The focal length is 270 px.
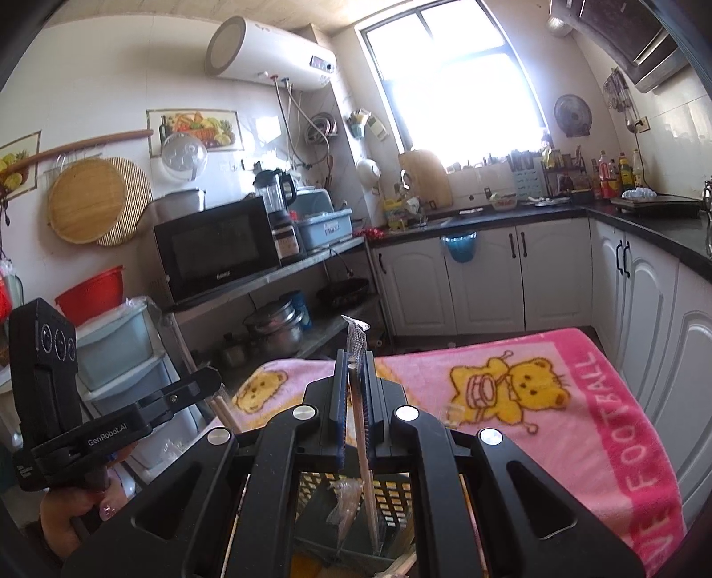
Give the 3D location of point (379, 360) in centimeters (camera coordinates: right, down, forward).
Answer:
(5.9, 15.6, 60.8)

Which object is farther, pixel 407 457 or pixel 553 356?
pixel 553 356

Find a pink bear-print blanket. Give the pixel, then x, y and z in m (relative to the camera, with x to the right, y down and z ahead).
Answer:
[534,399], at (0.280, 0.167, 0.332)

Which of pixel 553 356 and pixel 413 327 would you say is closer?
pixel 553 356

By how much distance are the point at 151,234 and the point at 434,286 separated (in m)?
1.372

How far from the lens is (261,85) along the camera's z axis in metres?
1.397

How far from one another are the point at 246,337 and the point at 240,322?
170mm

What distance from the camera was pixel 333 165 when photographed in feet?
5.883

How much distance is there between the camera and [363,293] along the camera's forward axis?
153.8 centimetres

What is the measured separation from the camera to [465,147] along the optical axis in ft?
5.431

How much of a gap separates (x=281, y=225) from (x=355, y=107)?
141.9 cm

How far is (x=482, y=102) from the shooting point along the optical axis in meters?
1.463

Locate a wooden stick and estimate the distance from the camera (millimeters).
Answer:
(224, 414), 160 millimeters

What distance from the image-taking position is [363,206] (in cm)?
182.5

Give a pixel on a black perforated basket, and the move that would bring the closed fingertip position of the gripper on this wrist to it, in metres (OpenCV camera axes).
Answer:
(393, 489), offset (0.033, 0.129, 0.055)

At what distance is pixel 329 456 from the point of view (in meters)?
0.065

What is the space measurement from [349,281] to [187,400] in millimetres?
1581

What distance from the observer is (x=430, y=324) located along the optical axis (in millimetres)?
1594

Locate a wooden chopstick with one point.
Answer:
(358, 426)

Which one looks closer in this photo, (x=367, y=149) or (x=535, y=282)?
(x=535, y=282)

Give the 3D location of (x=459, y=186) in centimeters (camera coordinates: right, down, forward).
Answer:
(75.2, -74.8, 172.5)
